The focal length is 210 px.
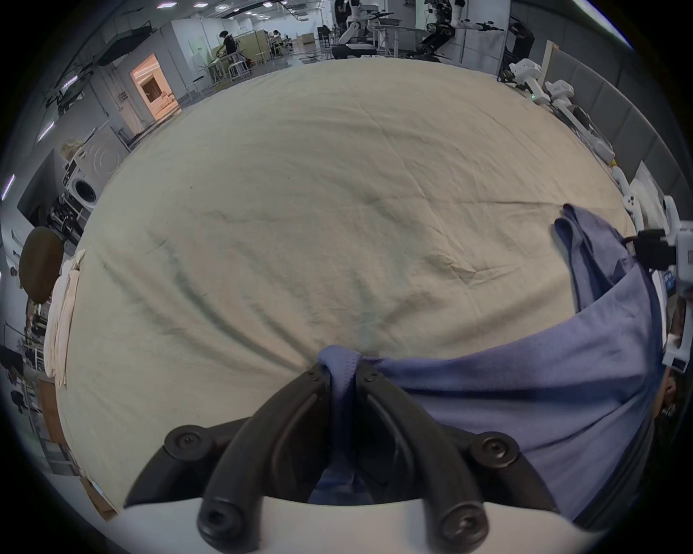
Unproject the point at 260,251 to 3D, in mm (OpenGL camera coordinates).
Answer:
(-56, 17, -123)

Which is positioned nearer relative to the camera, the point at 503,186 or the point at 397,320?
the point at 397,320

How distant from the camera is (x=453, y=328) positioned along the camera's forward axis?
97 millimetres

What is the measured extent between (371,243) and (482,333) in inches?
3.23

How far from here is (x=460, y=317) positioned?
99 mm

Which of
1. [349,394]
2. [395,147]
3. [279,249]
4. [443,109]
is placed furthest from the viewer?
[443,109]

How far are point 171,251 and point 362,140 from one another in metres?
0.198

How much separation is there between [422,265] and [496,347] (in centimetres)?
6.4

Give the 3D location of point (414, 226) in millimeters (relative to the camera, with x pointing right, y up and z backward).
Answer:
(43, 32, -122)

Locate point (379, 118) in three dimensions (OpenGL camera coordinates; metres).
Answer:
(0.036, 0.180, -0.184)

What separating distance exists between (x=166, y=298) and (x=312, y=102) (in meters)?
0.299

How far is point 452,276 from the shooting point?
108mm

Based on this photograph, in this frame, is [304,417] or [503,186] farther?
[503,186]

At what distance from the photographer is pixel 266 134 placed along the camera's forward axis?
0.615 feet

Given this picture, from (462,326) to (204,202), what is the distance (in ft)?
0.724

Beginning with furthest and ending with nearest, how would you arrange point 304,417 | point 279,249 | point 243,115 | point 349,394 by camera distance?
point 243,115 > point 279,249 > point 349,394 > point 304,417

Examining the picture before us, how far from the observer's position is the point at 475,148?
6.22 inches

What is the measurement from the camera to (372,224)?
0.408 ft

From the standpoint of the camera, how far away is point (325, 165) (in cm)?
15.1

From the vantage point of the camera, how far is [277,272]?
116 mm

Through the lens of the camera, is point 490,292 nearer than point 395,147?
Yes

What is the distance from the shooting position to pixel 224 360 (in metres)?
0.097

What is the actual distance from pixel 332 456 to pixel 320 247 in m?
0.119
